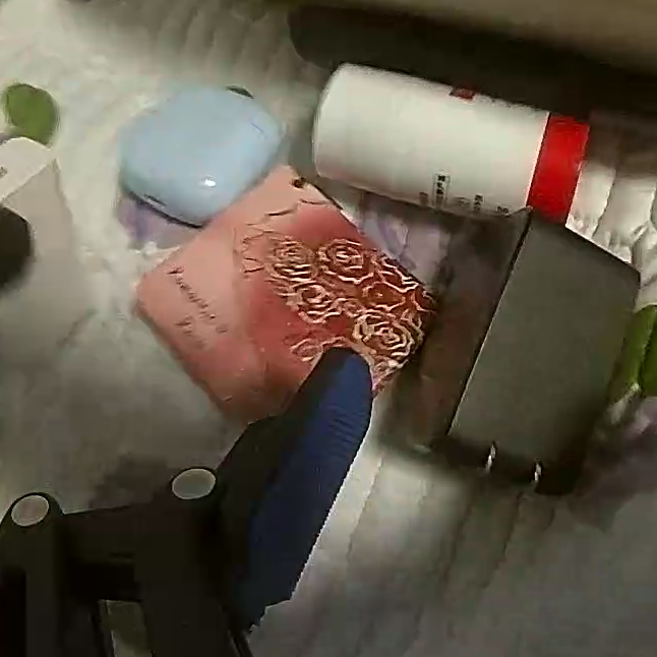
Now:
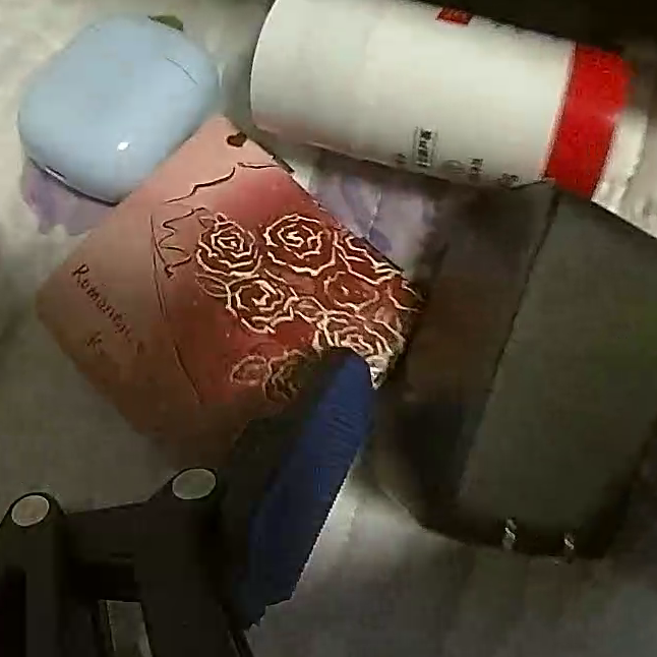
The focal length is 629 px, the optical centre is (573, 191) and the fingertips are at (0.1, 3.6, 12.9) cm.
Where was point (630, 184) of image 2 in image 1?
[600, 221]
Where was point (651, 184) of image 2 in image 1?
[617, 221]
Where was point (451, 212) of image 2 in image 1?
[462, 241]
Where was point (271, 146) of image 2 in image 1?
[325, 189]
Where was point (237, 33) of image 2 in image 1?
[294, 102]
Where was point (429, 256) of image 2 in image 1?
[443, 274]
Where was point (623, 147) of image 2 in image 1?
[594, 192]
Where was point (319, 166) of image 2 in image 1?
[362, 205]
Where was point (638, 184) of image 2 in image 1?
[606, 221]
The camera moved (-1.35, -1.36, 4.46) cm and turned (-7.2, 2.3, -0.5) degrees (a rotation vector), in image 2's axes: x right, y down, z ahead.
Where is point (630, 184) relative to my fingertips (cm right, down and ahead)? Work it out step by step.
Same point in image 1: (600, 221)
Lens distortion: small
Corrected for the turn = (600, 221) rotated by (7.2, -2.3, 0.5) degrees = (575, 142)
Parallax in x = 575 - 630 = -55 px
Pixels from centre = 575 - 573 = 2 px
Depth = (focal length * move right - pixels from centre * move ahead) / parallax = (629 * (-1.35) - 2 * 4.46) / (-55) = (-849.15 - 8.92) / (-55) = -858.07 / (-55) = 15.6 cm
Right of the camera = (x - centre x) * depth / focal length = (630 - 573) * 15.6 / 629 = 1.4 cm
Down from the camera = (y - centre y) * depth / focal length = (184 - 191) * 15.6 / 629 = -0.2 cm
Offset = (right, down, depth) - fingertips = (1.4, -0.2, 15.6) - (0.1, 3.6, 12.9) = (1.3, -3.8, 2.7) cm
Between the fingers? no
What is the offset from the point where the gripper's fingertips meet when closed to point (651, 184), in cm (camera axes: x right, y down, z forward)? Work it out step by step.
Same point in image 1: (617, 221)
Lens distortion: small
Corrected for the turn = (617, 221) rotated by (7.2, -2.3, 0.5) degrees = (592, 142)
Parallax in x = 592 - 651 = -59 px
Pixels from centre = 592 - 573 = 19 px
Depth = (focal length * move right - pixels from centre * move ahead) / parallax = (629 * (-1.35) - 19 * 4.46) / (-59) = (-849.15 - 84.74) / (-59) = -933.89 / (-59) = 15.8 cm
Right of the camera = (x - centre x) * depth / focal length = (651 - 573) * 15.8 / 629 = 2.0 cm
Down from the camera = (y - centre y) * depth / focal length = (184 - 191) * 15.8 / 629 = -0.2 cm
Offset = (right, down, depth) - fingertips = (2.0, -0.2, 15.8) - (0.1, 3.6, 12.9) = (1.9, -3.8, 2.9) cm
Between the fingers? no
